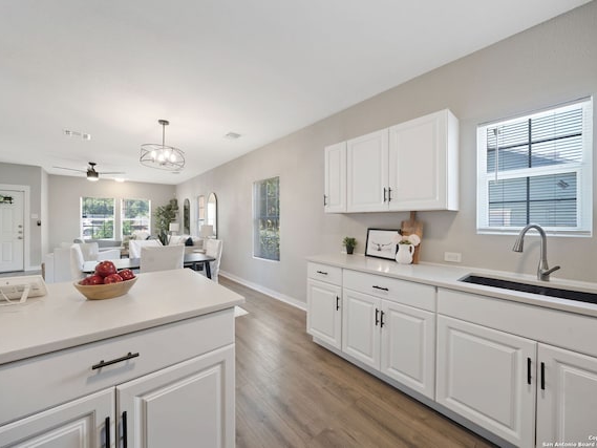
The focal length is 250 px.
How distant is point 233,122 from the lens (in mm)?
3420

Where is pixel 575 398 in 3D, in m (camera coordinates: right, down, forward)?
(1.32, 0.83, 1.18)

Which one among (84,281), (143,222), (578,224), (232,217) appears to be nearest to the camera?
(84,281)

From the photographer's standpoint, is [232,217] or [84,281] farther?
[232,217]

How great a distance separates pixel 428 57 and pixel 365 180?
3.75 feet

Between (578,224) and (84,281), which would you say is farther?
(578,224)

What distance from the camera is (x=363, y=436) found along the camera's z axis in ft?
4.97

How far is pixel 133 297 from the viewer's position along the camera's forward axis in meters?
1.18

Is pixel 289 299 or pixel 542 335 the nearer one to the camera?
pixel 542 335

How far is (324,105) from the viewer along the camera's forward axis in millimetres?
2978

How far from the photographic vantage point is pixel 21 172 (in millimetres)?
6018

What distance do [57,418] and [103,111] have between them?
138 inches

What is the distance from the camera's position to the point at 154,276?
1629 millimetres

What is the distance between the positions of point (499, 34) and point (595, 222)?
4.85 feet

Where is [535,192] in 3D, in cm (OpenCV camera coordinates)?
(175, -23, 182)

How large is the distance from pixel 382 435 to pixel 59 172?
9481 millimetres

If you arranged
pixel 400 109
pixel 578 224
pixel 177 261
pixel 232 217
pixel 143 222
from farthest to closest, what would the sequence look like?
pixel 143 222, pixel 232 217, pixel 177 261, pixel 400 109, pixel 578 224

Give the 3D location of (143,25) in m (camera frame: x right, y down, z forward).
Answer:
(-1.12, -1.43, 1.76)

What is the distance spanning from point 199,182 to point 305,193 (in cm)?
481

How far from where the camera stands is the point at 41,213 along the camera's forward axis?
252 inches

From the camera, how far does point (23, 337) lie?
2.50 feet

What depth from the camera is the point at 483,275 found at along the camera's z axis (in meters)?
1.86

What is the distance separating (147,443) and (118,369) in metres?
0.32
